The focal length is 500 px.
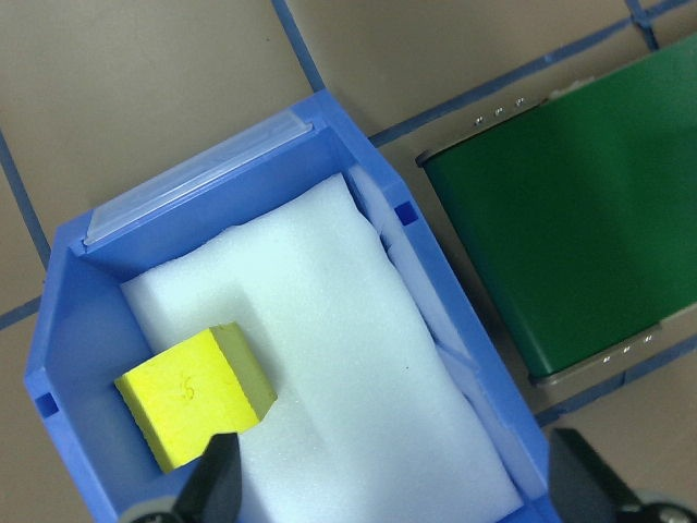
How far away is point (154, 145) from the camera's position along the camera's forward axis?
378 millimetres

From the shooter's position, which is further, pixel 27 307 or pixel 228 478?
pixel 27 307

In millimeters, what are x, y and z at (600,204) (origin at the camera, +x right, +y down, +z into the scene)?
(148, -34, 300)

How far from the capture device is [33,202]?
378 millimetres

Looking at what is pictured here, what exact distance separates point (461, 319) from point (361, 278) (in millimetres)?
115

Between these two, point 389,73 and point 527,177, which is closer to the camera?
point 527,177

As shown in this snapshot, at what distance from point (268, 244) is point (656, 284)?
24.3cm

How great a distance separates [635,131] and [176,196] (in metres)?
0.279

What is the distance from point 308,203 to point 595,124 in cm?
18.6

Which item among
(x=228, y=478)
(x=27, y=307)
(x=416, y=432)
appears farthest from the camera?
(x=27, y=307)

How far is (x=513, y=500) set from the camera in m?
0.331

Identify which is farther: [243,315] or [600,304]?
[243,315]

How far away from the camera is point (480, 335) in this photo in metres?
0.237

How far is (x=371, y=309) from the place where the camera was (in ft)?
1.117

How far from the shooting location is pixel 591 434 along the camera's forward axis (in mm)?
366

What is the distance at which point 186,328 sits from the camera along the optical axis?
0.342 metres

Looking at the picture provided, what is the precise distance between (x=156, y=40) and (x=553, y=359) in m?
0.360

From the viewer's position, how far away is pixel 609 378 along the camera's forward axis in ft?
1.206

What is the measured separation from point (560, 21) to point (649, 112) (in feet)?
0.412

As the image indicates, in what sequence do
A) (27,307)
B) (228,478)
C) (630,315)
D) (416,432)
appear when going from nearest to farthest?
(228,478)
(630,315)
(416,432)
(27,307)

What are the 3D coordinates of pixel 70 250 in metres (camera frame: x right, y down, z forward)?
(-0.170, -0.007, 0.303)

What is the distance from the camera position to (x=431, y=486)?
1.089 ft

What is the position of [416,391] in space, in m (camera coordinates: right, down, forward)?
(0.043, 0.086, 0.336)
